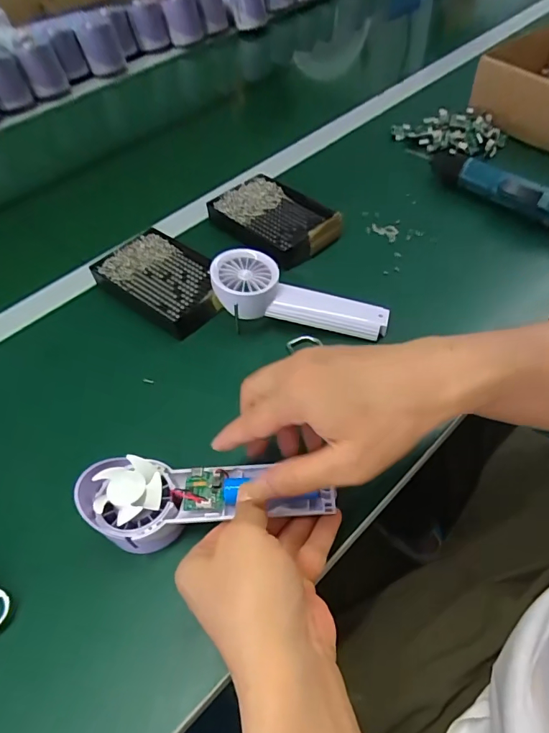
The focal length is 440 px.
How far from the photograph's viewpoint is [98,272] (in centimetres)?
51.0

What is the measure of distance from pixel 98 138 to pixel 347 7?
74.6 cm

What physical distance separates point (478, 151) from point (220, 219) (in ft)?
1.209

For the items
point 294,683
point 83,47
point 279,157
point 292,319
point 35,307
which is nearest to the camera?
point 294,683

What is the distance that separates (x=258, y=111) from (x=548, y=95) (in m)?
0.770

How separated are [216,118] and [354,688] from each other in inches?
47.00

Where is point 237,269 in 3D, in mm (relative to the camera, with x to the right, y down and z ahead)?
(-32, -84, 445)

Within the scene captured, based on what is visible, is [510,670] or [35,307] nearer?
[510,670]

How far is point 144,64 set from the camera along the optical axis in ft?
3.137

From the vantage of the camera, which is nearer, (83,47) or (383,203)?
(383,203)

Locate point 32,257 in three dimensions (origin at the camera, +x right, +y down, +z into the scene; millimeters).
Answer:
(-296, -122, 610)

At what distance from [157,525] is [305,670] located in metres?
0.150

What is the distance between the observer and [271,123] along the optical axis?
132.0 centimetres

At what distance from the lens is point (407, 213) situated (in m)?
0.564

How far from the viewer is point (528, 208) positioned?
20.27 inches

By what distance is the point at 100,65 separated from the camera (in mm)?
910

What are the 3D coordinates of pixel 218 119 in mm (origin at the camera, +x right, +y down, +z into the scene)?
(-119, -551, 1178)

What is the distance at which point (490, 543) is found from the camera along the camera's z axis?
0.474 m

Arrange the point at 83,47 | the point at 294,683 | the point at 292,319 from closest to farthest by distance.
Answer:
the point at 294,683, the point at 292,319, the point at 83,47

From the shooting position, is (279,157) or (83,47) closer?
(279,157)

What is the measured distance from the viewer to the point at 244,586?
20.9 cm

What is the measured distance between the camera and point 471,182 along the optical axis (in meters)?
0.564

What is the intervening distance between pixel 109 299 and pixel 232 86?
83.8 cm
